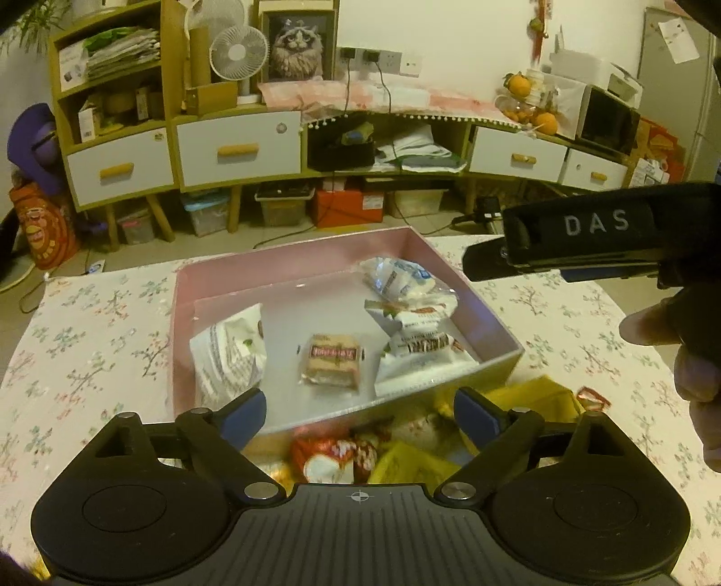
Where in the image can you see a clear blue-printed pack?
(397,280)

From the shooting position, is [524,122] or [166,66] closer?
[166,66]

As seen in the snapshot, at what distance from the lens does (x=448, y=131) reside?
1025mm

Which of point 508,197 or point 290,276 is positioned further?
point 508,197

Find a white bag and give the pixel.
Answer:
[230,356]

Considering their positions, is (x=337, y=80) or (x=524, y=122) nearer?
(x=337, y=80)

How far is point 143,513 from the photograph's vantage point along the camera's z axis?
0.139 feet

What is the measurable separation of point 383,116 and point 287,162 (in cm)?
33.4

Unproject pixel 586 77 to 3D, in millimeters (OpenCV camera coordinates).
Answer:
(889, -928, 859)

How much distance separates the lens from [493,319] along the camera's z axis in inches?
10.29

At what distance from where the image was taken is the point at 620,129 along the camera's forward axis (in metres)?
1.00

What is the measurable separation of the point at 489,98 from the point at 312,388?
4.715ft

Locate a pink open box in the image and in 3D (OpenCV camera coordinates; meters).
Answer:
(289, 266), at (-0.075, -0.047, 0.343)

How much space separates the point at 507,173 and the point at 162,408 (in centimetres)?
124.8

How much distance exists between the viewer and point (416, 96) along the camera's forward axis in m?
0.91

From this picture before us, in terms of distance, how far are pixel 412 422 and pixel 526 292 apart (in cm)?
23.9

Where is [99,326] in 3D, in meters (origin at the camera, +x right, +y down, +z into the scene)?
(-0.284, 0.016, 0.284)

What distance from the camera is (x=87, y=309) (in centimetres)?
30.0

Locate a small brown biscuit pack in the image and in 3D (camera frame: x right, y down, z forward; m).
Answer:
(334, 363), at (-0.020, 0.038, 0.246)

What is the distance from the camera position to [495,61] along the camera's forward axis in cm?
103.1

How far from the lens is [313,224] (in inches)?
43.80
